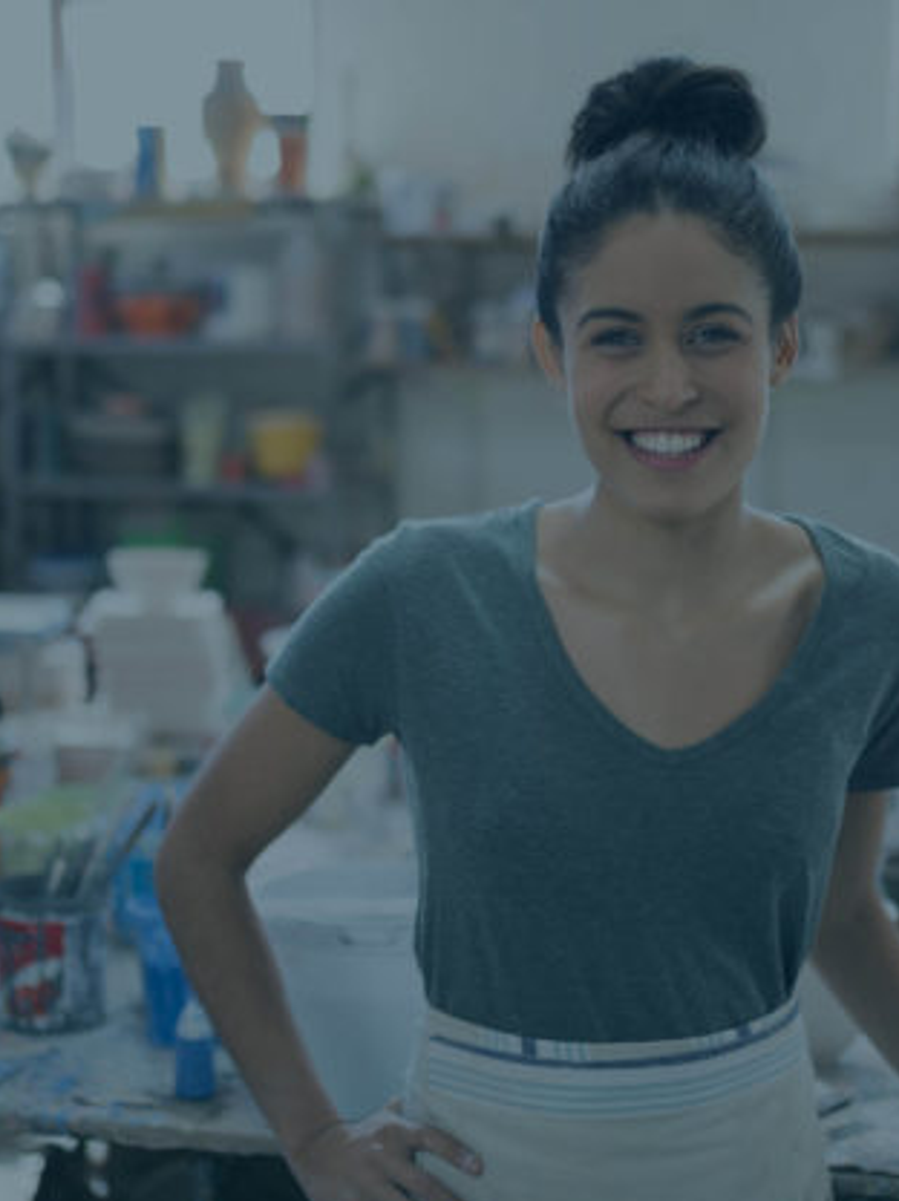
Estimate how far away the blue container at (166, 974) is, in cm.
192.5
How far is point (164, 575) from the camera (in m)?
3.131
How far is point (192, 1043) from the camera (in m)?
1.813
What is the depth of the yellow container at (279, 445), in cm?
560.9
